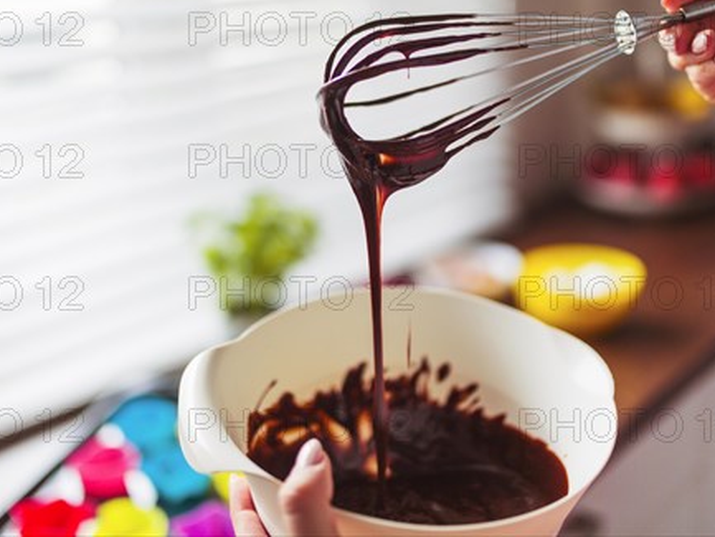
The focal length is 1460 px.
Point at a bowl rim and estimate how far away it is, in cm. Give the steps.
Pixel: (397, 522)
Opposite edges: (189, 364), (615, 446)
Apparent size = √((615 - 189)² + (446 - 364)²) = 434 px
Physical size ≈ 22.6 cm
Depth = focal length × physical size / apparent size = 1460 × 22.6 / 434 = 76.0 cm
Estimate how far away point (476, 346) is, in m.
0.86
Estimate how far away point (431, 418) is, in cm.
87.9
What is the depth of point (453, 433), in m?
0.88
